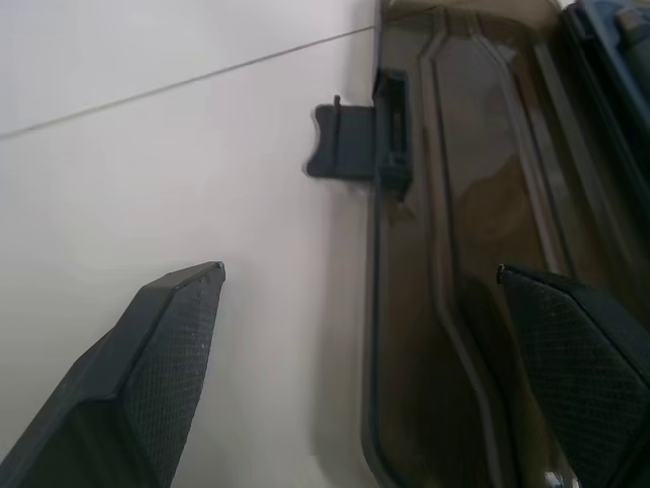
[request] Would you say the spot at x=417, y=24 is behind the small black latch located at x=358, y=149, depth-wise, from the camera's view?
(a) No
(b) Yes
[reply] b
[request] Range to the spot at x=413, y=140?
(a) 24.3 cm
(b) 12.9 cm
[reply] b
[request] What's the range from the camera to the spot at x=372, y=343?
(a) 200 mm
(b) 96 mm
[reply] b
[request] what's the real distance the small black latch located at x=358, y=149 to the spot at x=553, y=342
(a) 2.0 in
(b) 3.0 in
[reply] b
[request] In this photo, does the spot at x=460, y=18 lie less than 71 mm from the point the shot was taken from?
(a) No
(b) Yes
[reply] a
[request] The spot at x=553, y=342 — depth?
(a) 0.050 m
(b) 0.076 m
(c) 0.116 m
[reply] b
